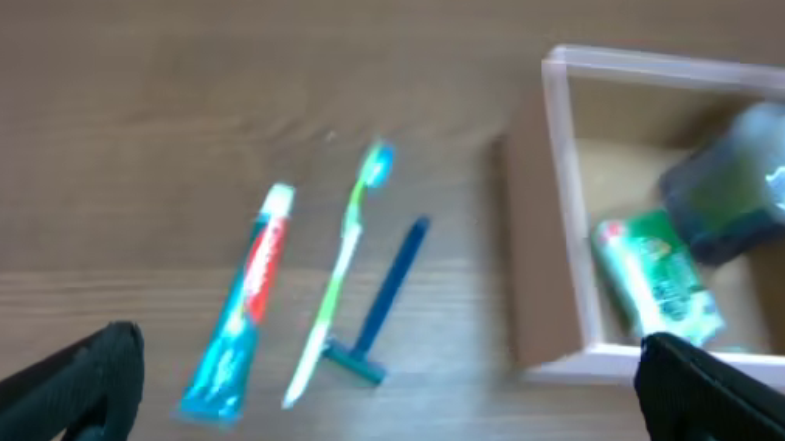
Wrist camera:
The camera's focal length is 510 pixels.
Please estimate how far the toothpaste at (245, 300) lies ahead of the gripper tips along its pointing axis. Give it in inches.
About 6.8 inches along the axis.
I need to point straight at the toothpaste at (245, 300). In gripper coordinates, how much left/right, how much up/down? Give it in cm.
You'd move 9.2 centimetres to the left and 13.7 centimetres down.
